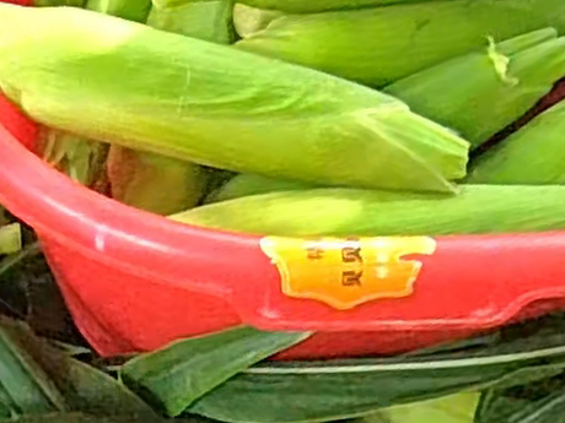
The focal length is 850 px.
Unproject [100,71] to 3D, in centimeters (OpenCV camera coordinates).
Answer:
(-7.8, -6.0, 36.0)

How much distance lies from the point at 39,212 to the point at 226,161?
0.289ft

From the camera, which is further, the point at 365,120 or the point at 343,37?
the point at 343,37

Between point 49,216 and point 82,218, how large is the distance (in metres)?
0.016

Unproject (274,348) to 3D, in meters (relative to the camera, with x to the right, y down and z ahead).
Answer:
(-0.004, 0.061, 0.384)

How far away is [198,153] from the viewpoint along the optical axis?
375 mm

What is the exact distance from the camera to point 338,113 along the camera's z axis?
0.366m

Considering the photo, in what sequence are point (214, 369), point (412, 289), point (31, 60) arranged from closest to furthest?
point (412, 289) → point (31, 60) → point (214, 369)

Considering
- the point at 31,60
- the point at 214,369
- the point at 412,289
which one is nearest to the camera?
the point at 412,289

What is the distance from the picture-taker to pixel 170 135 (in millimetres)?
371

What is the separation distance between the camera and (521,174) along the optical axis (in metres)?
0.420

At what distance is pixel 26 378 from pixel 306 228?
0.148 metres

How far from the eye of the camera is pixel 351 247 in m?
0.314

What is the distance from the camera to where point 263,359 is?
395 millimetres

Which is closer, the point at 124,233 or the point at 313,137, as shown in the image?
the point at 124,233

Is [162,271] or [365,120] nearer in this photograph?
[162,271]

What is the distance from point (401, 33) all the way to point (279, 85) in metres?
0.099

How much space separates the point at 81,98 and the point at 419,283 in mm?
163

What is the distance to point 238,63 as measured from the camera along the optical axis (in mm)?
373

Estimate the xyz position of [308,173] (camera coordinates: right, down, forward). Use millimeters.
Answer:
(12, -17, 376)

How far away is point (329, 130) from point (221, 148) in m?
0.048

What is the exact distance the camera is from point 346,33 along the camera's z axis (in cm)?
42.4

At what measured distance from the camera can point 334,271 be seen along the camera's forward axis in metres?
0.312
